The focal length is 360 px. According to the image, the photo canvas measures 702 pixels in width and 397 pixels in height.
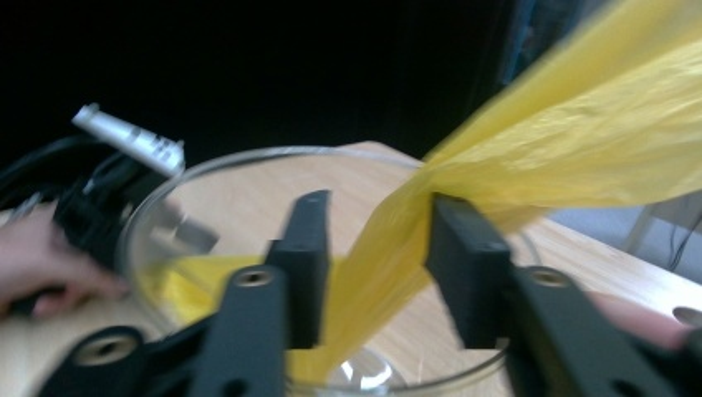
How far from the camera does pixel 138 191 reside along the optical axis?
255 mm

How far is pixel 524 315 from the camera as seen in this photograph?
64 millimetres

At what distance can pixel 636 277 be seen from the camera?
41.6 centimetres

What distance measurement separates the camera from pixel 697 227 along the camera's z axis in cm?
120.8

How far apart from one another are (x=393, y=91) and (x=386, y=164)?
3.431 ft

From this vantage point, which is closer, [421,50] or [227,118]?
[227,118]

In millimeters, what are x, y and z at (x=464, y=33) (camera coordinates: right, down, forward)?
(427, -614, 1337)

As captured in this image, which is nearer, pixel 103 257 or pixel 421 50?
pixel 103 257

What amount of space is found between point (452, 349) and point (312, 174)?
341 millimetres

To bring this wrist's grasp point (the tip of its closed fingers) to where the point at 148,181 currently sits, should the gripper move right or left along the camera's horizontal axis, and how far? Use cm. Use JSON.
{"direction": "left", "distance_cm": 15.3}

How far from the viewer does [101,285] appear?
26.0 centimetres

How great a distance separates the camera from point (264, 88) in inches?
49.21

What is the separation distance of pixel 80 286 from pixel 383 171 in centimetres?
44.0

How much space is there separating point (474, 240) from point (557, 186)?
0.034m

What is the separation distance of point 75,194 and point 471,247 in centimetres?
26.8

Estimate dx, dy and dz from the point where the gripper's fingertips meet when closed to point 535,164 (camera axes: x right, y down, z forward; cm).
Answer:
(3.8, -1.5, -2.2)

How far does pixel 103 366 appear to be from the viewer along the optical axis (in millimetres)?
51

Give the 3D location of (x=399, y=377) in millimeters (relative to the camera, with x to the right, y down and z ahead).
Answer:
(37, 134, 266)

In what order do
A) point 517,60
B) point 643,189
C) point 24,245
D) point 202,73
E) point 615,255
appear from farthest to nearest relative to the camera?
point 517,60 > point 202,73 > point 615,255 > point 24,245 > point 643,189

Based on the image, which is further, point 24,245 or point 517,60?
point 517,60

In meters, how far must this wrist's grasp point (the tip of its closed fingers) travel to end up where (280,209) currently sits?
0.359

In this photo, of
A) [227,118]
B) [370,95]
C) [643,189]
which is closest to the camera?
[643,189]

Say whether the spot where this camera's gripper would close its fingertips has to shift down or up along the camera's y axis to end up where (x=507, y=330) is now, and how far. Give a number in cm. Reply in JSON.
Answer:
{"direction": "down", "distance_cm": 2.0}

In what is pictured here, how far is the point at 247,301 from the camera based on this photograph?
0.061 m

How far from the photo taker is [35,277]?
0.236m

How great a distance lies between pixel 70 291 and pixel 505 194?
30.2cm

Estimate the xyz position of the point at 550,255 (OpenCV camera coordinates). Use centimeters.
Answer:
(24.4, 7.0, 43.5)
